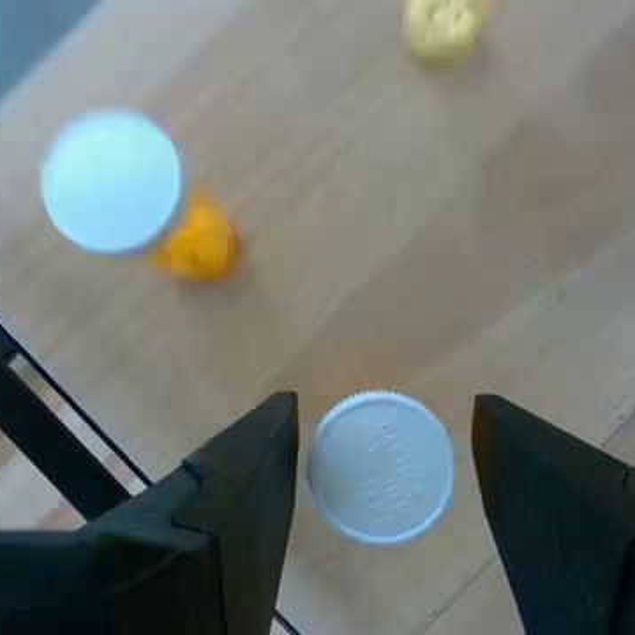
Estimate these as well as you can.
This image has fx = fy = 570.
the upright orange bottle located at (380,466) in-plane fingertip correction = 0.004 meters left, 0.003 meters down
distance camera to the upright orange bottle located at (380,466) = 0.101 meters
